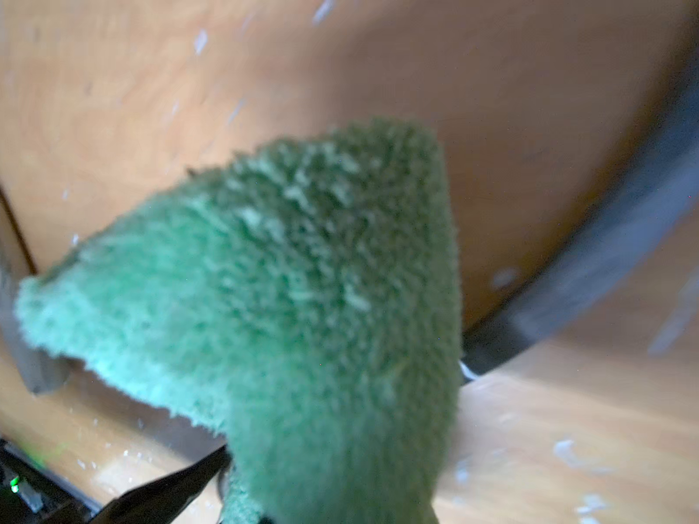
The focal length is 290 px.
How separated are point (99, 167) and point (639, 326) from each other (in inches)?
8.65

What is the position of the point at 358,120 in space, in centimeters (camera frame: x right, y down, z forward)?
(0.2, -4.1, 9.2)

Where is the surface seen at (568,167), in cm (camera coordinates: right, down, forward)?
(5.6, -2.3, 8.0)

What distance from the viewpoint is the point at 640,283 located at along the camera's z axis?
0.08 meters

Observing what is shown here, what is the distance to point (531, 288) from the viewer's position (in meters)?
0.09

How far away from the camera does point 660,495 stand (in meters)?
0.10

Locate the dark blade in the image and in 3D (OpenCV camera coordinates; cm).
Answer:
[632,218], at (6.9, -1.0, 7.7)

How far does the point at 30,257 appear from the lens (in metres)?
0.19

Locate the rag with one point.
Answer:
(292, 294)

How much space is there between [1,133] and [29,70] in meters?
0.05

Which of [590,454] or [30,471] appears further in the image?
[30,471]

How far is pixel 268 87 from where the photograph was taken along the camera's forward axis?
0.10 m

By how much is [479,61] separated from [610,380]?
9.4cm

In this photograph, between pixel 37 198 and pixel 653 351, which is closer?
pixel 653 351

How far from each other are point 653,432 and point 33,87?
0.935 feet

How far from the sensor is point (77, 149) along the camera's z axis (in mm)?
139

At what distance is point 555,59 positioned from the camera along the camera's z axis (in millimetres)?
73

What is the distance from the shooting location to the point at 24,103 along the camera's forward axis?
142 millimetres

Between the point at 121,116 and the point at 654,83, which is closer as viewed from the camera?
the point at 654,83
